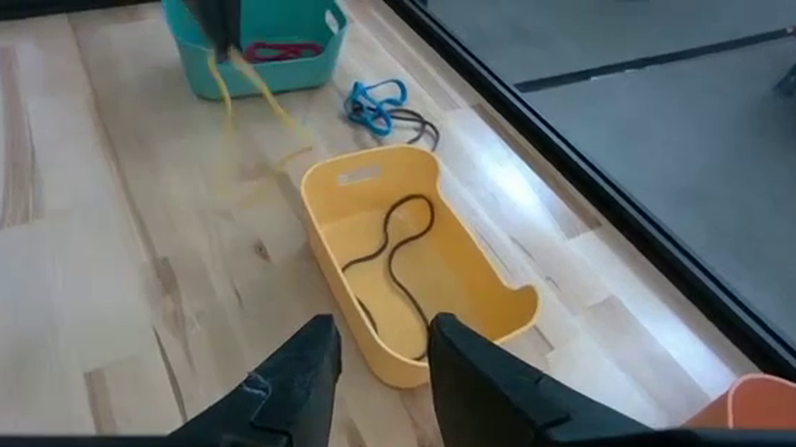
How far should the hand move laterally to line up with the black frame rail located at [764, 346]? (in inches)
Probably 10.8 inches to the right.
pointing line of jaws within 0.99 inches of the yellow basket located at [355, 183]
yes
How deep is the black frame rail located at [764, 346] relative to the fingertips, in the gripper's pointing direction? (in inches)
Approx. 7.2 inches.
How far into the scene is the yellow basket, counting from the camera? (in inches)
Depth: 13.2 inches.
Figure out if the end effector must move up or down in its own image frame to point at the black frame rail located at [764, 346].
The answer is down.
